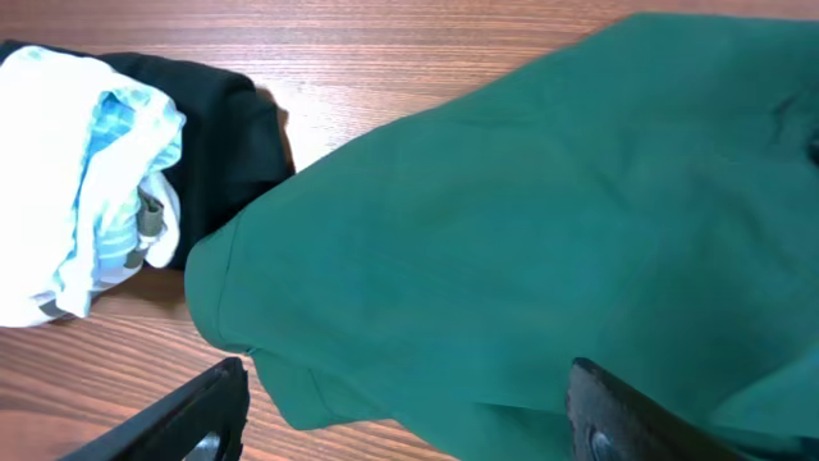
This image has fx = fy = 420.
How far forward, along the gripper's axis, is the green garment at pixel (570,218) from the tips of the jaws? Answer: Approximately 0.200 metres
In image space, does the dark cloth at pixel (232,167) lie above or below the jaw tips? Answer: Above
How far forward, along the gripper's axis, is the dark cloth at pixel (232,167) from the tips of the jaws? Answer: Approximately 0.231 metres
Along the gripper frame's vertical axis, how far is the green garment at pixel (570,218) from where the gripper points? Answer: Down 0.050 metres
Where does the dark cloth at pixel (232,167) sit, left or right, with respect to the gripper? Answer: Left
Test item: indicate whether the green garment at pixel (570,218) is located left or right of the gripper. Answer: Right
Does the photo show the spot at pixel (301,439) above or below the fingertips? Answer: Below
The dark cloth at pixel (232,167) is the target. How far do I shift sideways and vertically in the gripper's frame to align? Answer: Left 0.134 metres, down 0.022 metres
